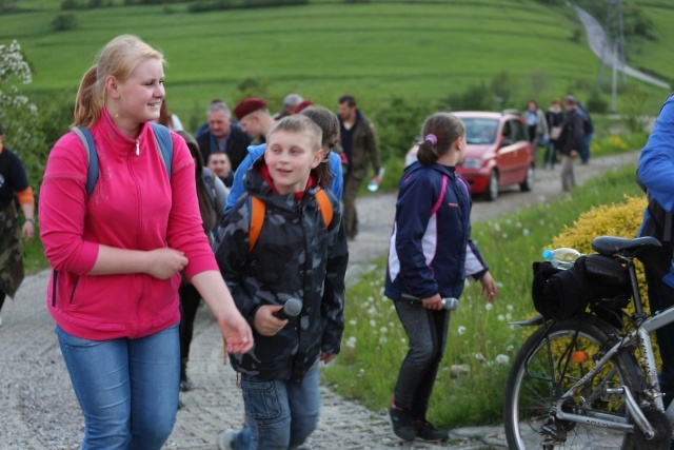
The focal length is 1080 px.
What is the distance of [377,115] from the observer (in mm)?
28797

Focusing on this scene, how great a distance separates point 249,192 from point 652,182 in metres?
1.70

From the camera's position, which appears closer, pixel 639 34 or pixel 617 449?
pixel 617 449

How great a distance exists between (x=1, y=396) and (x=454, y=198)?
3.41m

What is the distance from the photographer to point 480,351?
7.27m

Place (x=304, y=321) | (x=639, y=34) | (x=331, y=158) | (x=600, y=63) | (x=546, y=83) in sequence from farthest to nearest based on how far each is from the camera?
(x=546, y=83) > (x=600, y=63) > (x=639, y=34) > (x=331, y=158) > (x=304, y=321)

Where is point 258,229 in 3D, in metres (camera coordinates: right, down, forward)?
(-0.31, 0.02, 4.32)

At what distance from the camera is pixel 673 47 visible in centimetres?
1032

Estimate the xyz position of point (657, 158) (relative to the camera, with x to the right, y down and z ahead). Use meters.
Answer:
(1.35, -0.28, 4.56)

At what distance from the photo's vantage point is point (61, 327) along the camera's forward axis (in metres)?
3.93

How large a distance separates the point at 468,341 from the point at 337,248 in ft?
10.4

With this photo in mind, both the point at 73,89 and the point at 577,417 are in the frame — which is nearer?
the point at 577,417

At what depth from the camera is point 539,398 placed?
5.29m

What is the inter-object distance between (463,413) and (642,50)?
658cm

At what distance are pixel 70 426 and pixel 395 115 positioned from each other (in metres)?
22.8

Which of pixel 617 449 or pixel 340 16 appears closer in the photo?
pixel 617 449

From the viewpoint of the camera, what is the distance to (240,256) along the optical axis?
14.2 feet

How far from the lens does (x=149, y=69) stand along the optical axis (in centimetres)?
393

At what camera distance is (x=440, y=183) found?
233 inches

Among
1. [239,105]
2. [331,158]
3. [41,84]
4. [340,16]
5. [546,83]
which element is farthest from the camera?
[340,16]

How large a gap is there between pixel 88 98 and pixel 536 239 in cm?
751

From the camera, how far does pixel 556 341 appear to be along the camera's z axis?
511cm

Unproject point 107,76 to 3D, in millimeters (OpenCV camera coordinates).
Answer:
(-835, -541, 3936)
